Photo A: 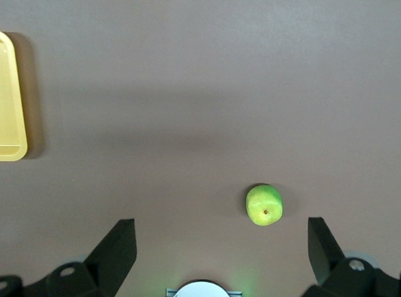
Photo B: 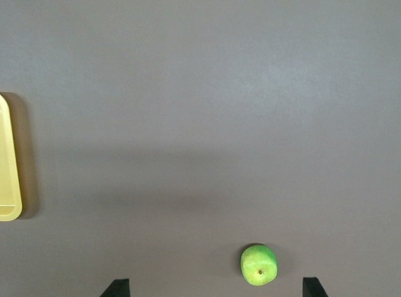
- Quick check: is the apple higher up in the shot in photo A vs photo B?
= yes
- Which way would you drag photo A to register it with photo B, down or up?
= down
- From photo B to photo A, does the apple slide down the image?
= no
